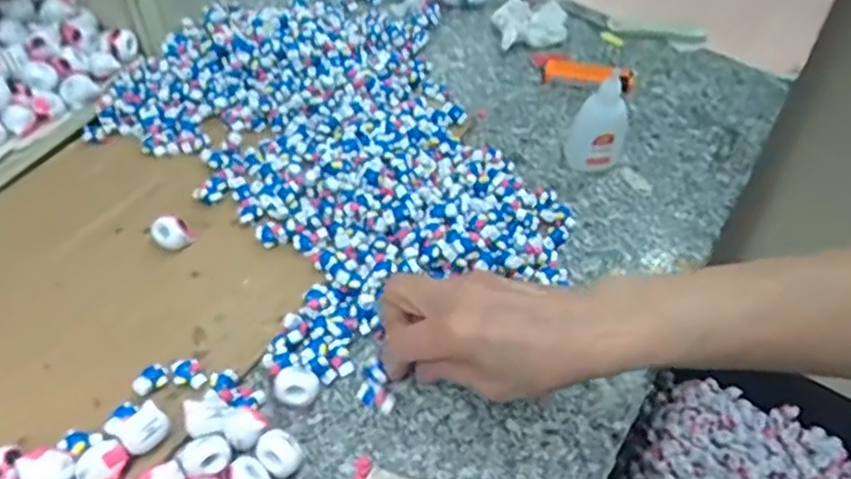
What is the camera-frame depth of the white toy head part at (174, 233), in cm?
49.0
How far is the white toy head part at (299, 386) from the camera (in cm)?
41.9
